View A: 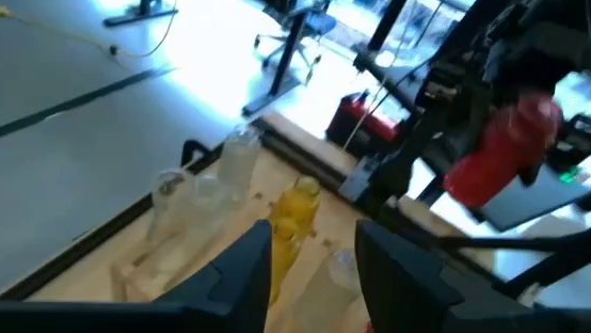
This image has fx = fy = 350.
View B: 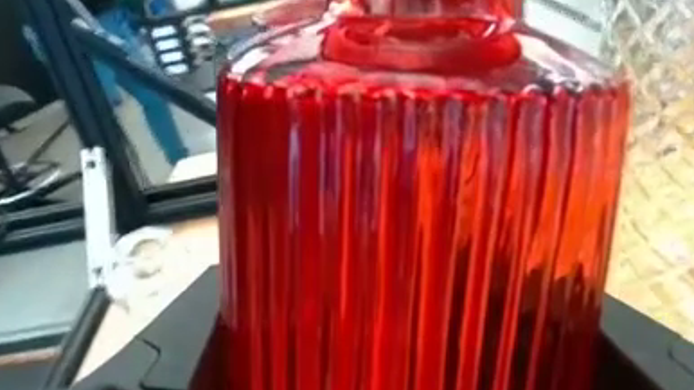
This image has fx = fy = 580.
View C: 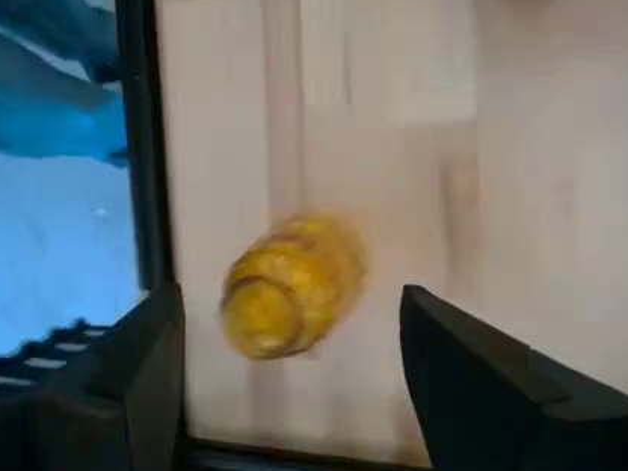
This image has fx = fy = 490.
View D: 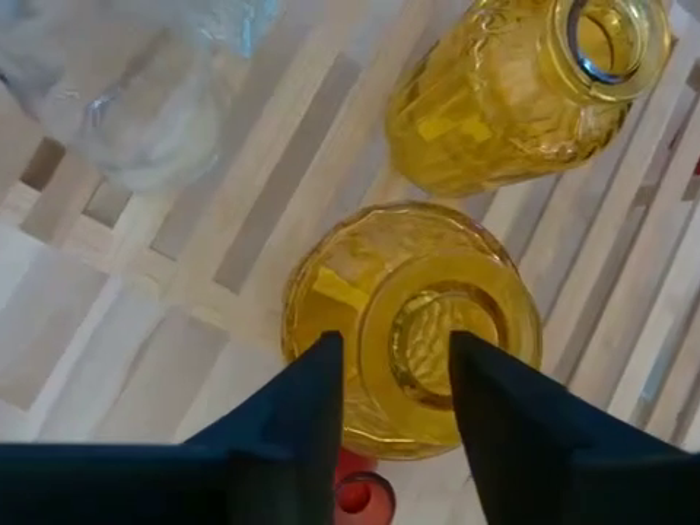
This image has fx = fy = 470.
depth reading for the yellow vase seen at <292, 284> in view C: 235 mm.
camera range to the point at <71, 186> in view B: 2849 mm.
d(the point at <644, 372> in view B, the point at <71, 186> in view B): 3117 mm.
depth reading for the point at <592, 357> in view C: 289 mm.
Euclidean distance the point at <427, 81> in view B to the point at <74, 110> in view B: 620 mm.
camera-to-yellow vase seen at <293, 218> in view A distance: 462 mm.
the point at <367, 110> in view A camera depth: 2178 mm.
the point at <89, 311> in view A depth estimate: 33 mm.
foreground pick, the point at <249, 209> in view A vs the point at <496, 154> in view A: The point at <496, 154> in view A.
